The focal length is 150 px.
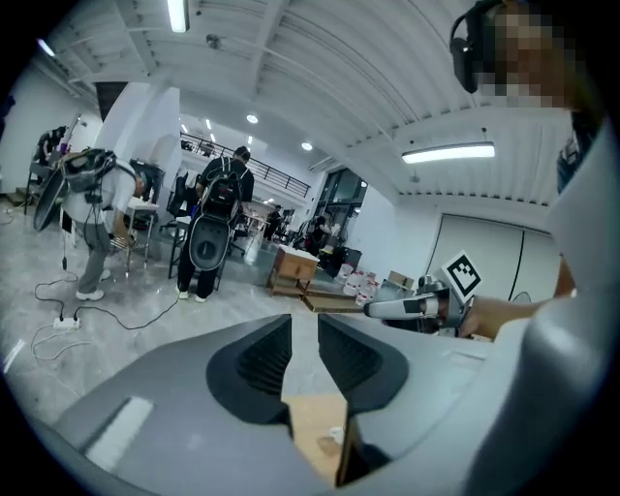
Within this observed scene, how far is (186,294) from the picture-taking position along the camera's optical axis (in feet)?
4.174

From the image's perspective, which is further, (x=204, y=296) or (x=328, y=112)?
(x=328, y=112)

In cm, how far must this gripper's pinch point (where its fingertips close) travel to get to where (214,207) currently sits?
145.8

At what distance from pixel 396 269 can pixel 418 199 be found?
72.21 inches

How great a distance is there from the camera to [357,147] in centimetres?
220.3

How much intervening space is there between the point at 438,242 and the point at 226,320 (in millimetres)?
4081

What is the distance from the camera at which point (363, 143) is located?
2083mm

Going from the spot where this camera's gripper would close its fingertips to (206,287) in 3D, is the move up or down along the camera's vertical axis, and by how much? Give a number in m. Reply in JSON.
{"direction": "down", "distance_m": 0.382}

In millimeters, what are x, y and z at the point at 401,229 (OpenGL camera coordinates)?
(2358, 466, -3284)

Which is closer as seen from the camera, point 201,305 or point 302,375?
point 302,375

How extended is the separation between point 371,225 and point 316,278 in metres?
2.353

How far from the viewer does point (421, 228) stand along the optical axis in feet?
9.367

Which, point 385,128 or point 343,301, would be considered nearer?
point 385,128

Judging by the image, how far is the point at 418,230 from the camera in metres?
2.927

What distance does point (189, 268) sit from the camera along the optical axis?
1.245 m

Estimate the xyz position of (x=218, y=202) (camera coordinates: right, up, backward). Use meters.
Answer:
(-0.805, 0.405, -1.173)

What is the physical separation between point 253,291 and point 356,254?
2.638 meters

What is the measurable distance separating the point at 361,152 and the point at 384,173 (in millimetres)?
988

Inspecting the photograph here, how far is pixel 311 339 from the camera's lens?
59.67 inches

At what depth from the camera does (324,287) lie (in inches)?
114.48

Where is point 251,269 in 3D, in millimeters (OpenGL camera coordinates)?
(-920, -364, -2290)

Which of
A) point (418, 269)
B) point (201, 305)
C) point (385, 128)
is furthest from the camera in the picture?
point (418, 269)

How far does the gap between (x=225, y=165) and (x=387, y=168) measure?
291.5 cm

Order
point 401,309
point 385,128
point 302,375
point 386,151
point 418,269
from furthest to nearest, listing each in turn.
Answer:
point 418,269 → point 386,151 → point 385,128 → point 302,375 → point 401,309

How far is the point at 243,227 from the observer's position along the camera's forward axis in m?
2.406

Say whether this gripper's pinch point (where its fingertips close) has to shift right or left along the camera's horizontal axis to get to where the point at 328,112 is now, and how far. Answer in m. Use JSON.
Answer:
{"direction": "right", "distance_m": 0.308}

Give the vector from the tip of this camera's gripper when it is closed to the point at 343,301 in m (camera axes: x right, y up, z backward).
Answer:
(0.707, -1.030, -2.660)
